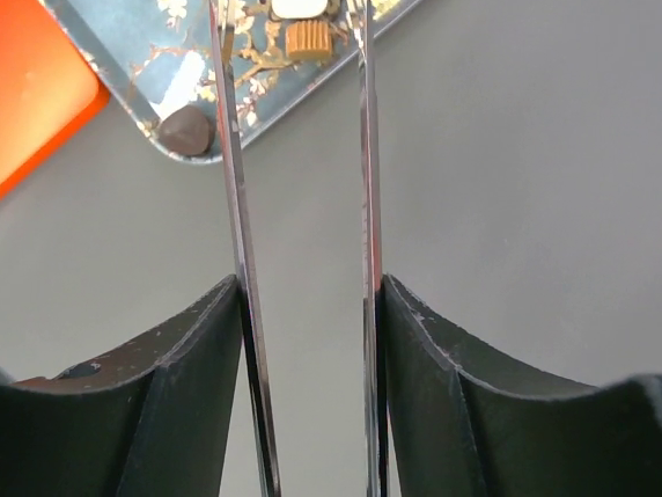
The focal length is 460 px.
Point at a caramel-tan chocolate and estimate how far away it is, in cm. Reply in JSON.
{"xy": [307, 36], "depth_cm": 27.4}
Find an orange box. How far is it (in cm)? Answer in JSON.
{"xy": [24, 88], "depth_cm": 32.3}
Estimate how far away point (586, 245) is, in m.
0.29
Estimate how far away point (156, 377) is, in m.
0.07
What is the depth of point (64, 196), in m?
0.33
